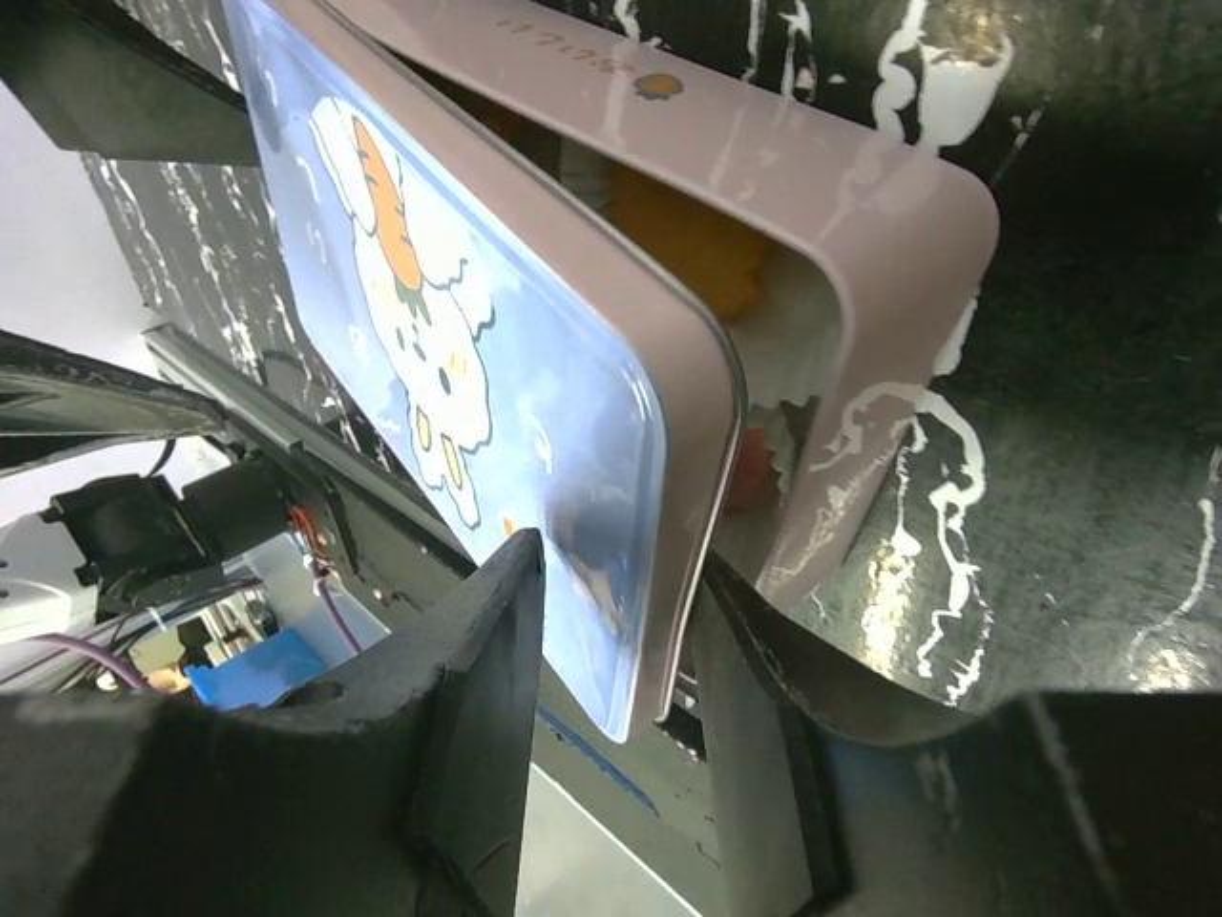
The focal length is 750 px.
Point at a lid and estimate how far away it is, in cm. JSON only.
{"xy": [503, 339], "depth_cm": 13.2}
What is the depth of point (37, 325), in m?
0.678
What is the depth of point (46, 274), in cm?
66.4
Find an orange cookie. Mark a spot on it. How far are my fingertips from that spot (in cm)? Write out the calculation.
Where the fingertips would meet: pixel (609, 564), depth ≈ 14.9 cm
Orange cookie: pixel (715, 253), depth ≈ 16.4 cm
Forward = object depth - fingertip depth = 16.4 - 14.9 = 1.5 cm
Right of the fingertips ≈ 2.3 cm
Down from the fingertips ≈ -6.6 cm
Distance = sqrt(forward^2 + right^2 + down^2) = sqrt(1.5^2 + 2.3^2 + (-6.6)^2) = 7.1 cm
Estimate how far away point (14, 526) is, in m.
0.446
